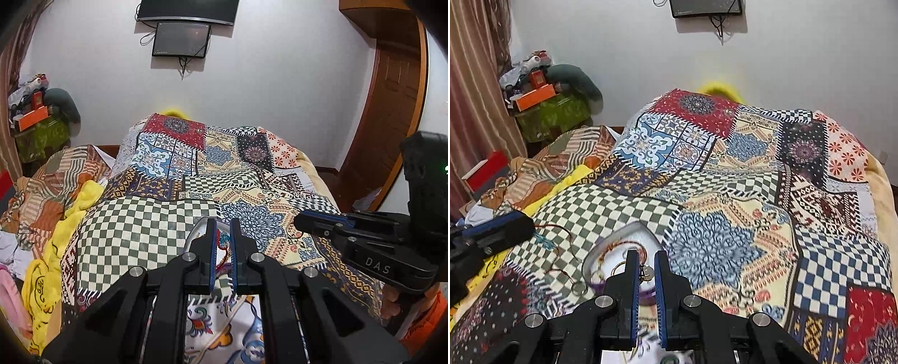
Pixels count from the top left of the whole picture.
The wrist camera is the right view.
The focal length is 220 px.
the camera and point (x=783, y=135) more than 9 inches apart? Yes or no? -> Yes.
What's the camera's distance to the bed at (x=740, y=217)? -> It's about 308 millimetres away.
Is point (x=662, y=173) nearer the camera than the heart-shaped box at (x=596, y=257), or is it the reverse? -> Going with the heart-shaped box at (x=596, y=257).
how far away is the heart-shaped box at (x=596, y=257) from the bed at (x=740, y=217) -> It's about 203 millimetres.
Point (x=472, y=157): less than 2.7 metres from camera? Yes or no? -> Yes.
